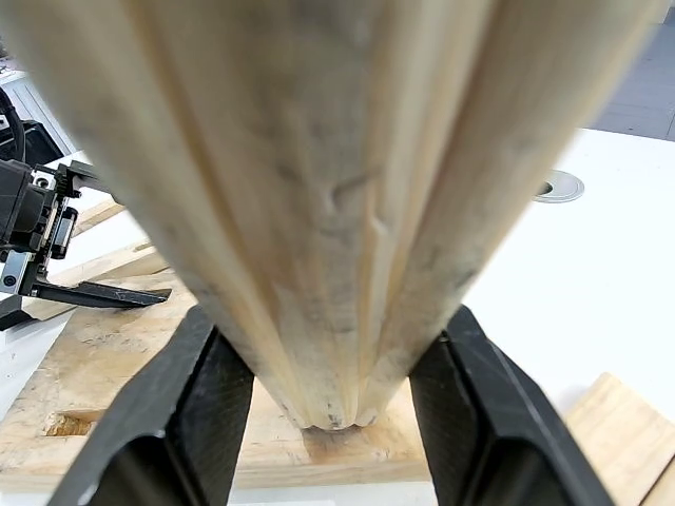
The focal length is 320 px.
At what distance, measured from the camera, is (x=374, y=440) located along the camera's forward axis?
119 millimetres

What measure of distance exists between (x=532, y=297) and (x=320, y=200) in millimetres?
194

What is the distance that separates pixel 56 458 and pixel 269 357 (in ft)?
0.561

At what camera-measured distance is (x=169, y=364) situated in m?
0.060

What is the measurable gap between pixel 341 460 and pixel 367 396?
0.165 feet

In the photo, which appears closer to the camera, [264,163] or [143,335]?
[264,163]

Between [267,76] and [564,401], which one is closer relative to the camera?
[267,76]

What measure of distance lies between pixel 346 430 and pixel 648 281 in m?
0.195

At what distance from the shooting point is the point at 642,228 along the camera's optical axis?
0.211 m

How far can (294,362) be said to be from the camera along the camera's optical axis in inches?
2.65

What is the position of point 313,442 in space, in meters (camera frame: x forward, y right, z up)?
(0.128, -0.008, -0.067)

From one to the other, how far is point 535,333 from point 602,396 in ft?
0.139

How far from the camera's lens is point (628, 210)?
8.80 inches

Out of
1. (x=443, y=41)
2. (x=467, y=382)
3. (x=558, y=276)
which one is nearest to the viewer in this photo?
(x=443, y=41)

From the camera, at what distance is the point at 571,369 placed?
0.522 feet

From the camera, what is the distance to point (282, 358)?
0.067 metres

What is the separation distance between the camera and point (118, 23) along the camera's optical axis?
0.029m

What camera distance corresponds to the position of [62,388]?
0.191m

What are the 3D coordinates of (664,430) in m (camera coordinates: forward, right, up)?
(0.121, 0.128, -0.061)

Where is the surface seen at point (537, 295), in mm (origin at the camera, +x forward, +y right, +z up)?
(191, 121, -13)

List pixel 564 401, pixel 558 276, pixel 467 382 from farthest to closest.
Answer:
1. pixel 558 276
2. pixel 564 401
3. pixel 467 382

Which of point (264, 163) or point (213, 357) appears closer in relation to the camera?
point (264, 163)
